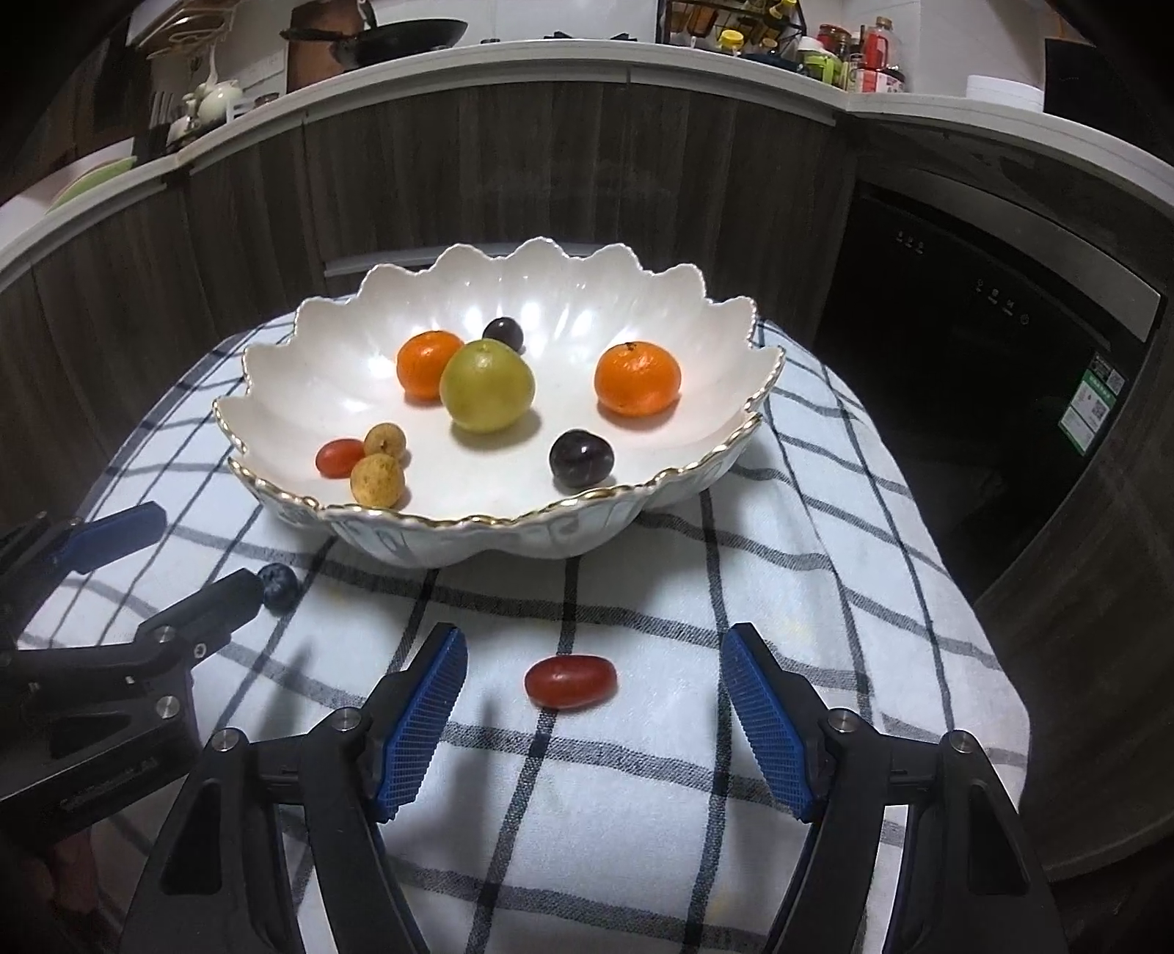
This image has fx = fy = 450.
The grape tomato is how far from the camera? [millimetres] Tell me briefly. -> Maybe 137 mm.
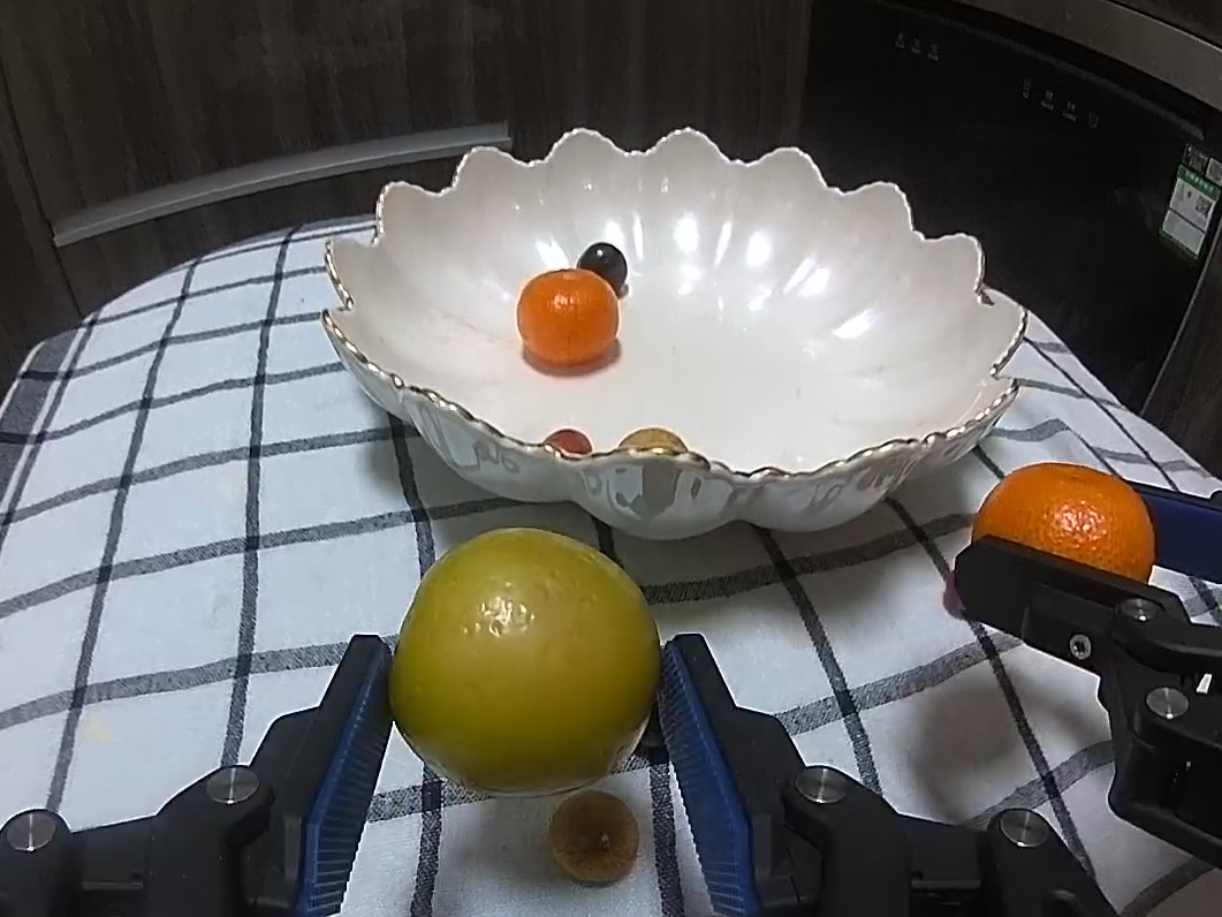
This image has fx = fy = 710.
The yellow-green citrus fruit is how far from the camera? [millimetres] Tell me briefly. -> Maybe 98 mm.
